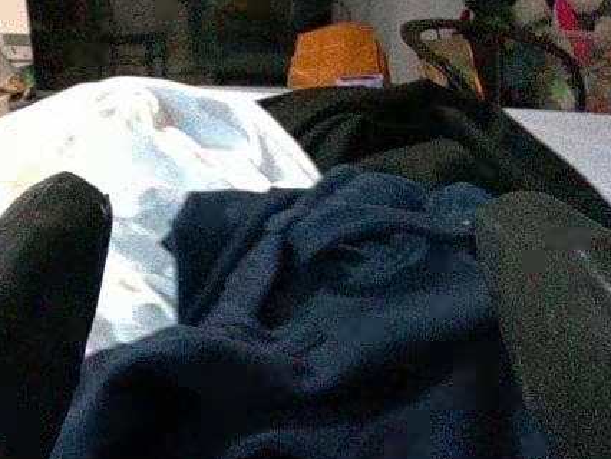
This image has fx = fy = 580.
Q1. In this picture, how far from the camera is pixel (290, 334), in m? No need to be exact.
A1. Estimated at 0.17 meters.

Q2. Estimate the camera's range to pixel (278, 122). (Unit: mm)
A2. 348 millimeters or so.

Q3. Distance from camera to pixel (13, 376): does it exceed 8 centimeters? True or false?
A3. False.

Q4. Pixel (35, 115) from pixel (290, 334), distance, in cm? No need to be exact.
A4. Straight line: 22 centimeters.

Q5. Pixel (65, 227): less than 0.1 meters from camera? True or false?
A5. True.

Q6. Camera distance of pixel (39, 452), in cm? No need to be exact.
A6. Roughly 7 centimeters.

